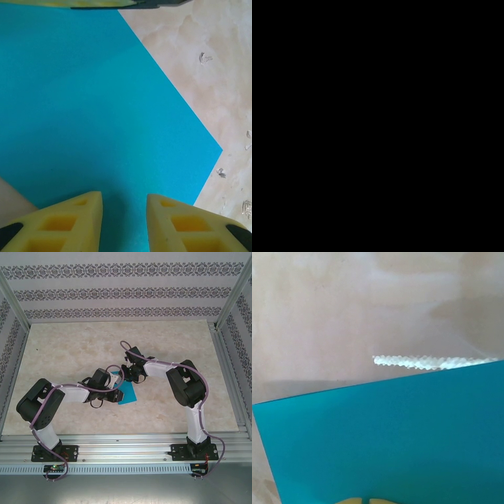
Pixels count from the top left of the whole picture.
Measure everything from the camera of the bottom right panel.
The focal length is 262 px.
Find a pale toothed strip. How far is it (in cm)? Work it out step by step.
Position in the image: (433, 363)
Edge pixels: (373, 361), (478, 364)
Span in the image = sqrt((478 - 373)^2 + (364 - 361)^2) = 105 px
Real span: about 3.0 cm
Depth = focal length * real span / span in the image = 262 * 3.0 / 105 = 7.5 cm
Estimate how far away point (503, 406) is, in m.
0.06
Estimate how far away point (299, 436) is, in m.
0.11
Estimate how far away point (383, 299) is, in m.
0.07
